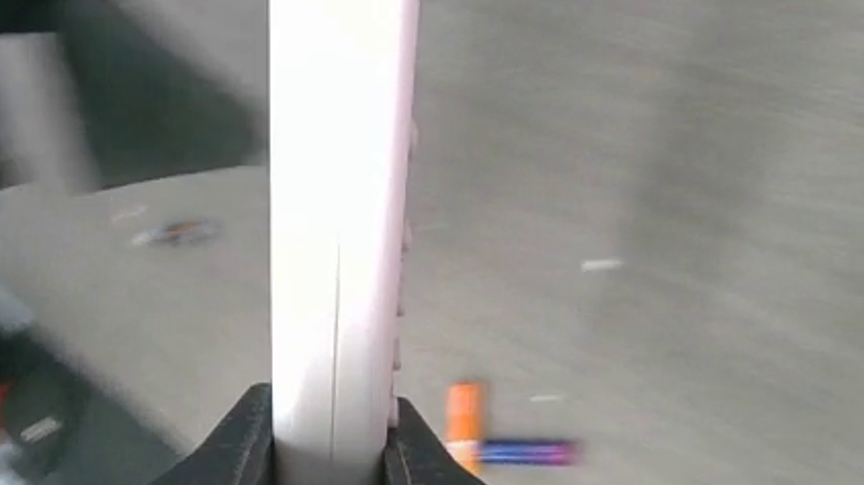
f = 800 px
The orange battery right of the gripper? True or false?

True

